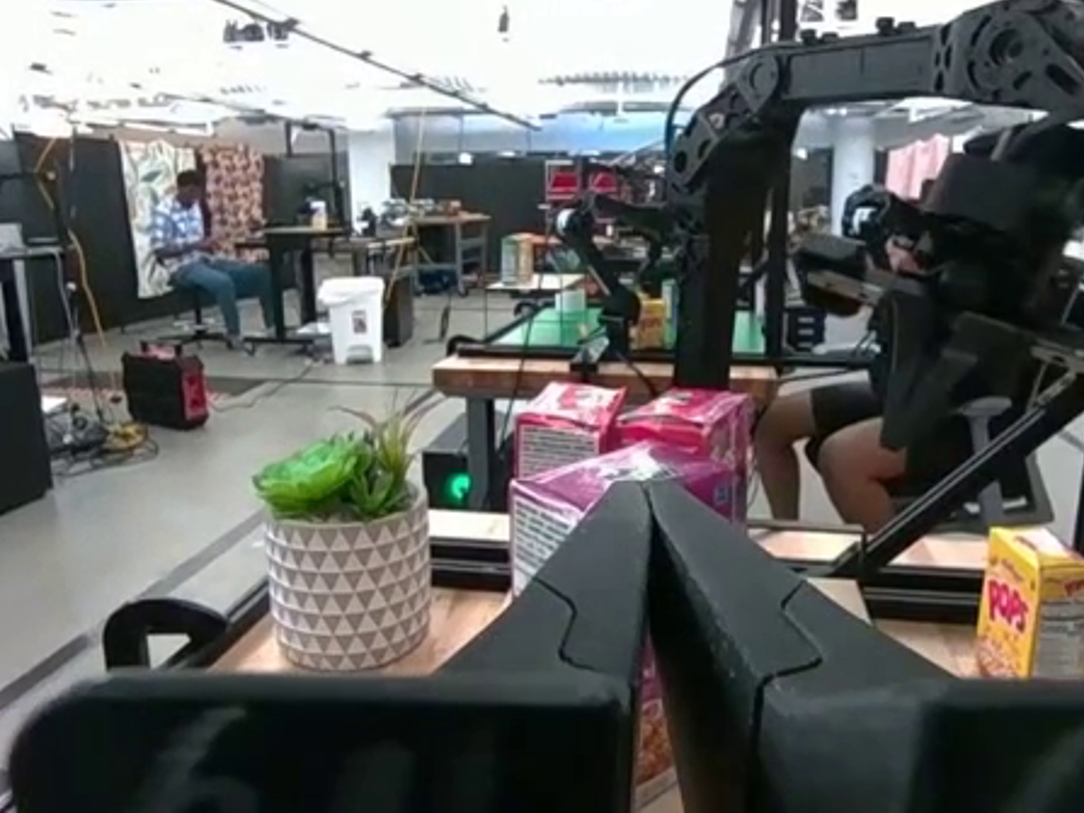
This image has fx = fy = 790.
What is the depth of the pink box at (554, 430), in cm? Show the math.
Physical span: about 4.5 cm
Endpoints: (515, 430), (612, 430)
Span in pixels = 612 - 515 = 97 px
Depth = focal length * physical span / span in pixels = 790 * 4.5 / 97 = 36.6 cm
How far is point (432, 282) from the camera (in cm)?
619.1
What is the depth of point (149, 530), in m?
3.16
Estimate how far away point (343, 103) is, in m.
5.48
